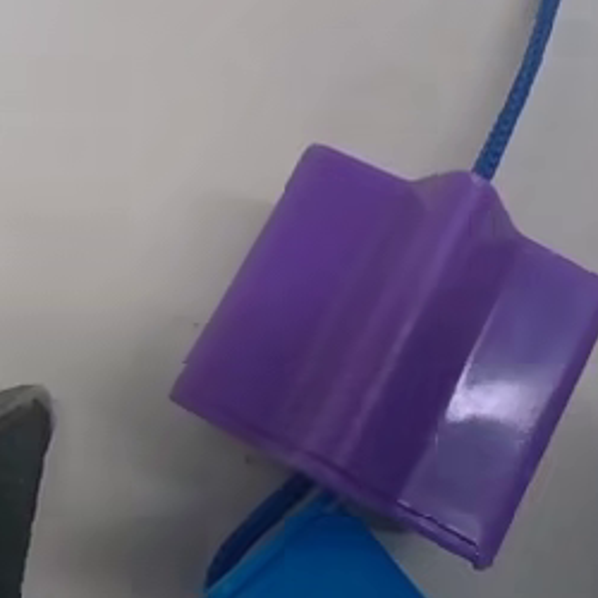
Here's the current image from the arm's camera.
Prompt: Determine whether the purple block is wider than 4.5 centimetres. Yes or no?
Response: no

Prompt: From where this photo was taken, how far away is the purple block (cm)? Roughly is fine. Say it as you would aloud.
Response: eight centimetres

